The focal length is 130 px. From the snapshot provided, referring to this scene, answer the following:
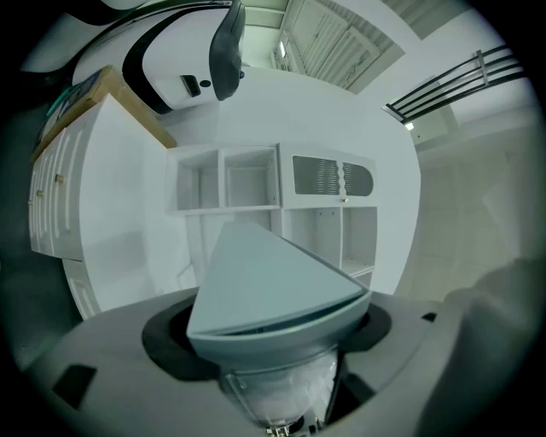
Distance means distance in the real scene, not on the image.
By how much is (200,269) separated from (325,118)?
1.439 metres

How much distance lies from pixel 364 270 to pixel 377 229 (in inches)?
11.16

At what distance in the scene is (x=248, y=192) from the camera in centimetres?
76.6

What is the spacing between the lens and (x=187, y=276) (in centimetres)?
60.0

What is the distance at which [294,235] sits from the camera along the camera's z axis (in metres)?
0.849

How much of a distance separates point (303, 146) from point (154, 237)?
748mm

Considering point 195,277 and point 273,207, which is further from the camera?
point 195,277

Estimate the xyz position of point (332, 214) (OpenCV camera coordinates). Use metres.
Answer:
(0.345, -0.035, 0.705)

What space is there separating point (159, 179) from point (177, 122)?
593mm

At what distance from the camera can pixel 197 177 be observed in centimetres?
68.6

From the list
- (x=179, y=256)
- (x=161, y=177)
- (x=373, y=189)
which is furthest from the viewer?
(x=373, y=189)

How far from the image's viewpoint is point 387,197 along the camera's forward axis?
1.019m

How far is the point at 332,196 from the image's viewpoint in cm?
60.6

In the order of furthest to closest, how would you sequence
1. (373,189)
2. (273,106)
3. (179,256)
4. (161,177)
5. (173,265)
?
(273,106) > (373,189) > (179,256) > (173,265) > (161,177)

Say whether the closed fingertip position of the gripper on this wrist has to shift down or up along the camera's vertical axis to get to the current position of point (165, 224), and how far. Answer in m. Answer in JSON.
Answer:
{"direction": "up", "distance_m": 0.035}

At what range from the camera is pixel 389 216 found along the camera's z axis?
40.78 inches

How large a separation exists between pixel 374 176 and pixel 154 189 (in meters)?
1.160

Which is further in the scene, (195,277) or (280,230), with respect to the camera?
(195,277)

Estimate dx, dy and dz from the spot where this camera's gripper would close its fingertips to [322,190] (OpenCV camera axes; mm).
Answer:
(233, -200, 487)

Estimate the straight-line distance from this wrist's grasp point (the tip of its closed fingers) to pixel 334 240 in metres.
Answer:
0.675

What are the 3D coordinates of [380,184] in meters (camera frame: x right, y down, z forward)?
(1.012, -0.339, 0.986)

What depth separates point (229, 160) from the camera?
63.0 cm

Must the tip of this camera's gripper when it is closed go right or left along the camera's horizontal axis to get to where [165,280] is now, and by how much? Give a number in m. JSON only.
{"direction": "left", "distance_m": 0.446}

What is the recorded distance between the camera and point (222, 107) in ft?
2.305

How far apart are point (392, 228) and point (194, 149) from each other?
68.01 inches

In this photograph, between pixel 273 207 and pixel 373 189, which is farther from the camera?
pixel 373 189

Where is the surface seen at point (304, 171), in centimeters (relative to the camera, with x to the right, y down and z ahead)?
(15.3, -23.4, 57.5)
